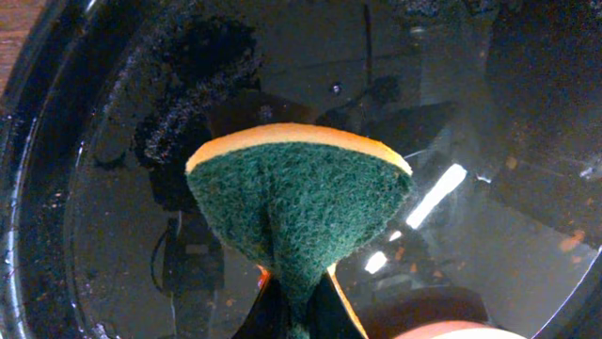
Give the 3D distance separating the green scouring sponge at <296, 207> and the surface at <71, 103>.
They're about 0.081 metres apart.
Give the 3D distance separating the surface at <527, 309> and the surface at <287, 243>.
They're about 0.217 metres apart.
Give the 3D distance separating the surface at <13, 118> and the surface at <315, 196>.
They're about 0.090 metres apart.
Give the 3D distance separating the surface at <16, 195> and the surface at <250, 24>.
They're about 0.096 metres apart.
Find the depth of the green scouring sponge at <296, 207>.
It's 0.081 metres away.
